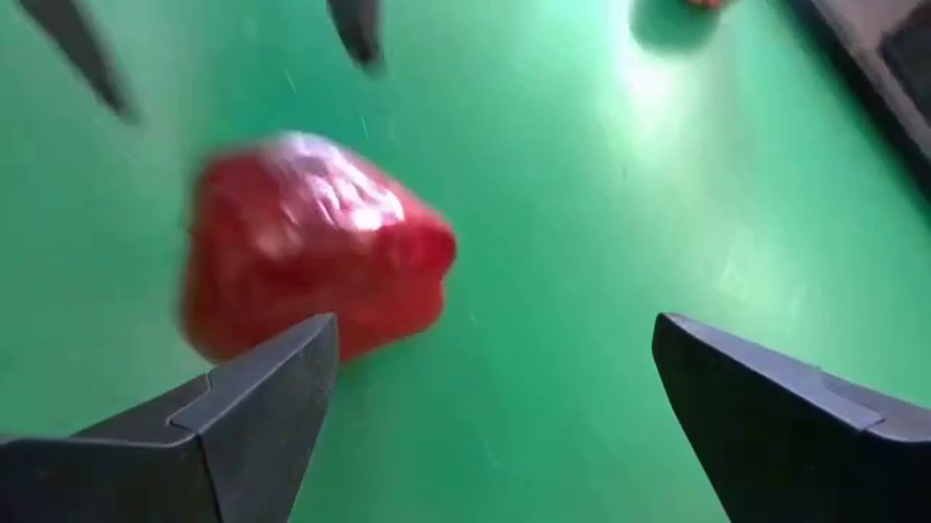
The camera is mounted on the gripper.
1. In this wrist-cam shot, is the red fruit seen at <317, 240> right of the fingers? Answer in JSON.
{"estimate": false}
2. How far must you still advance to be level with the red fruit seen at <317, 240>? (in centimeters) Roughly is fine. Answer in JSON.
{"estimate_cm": 3}
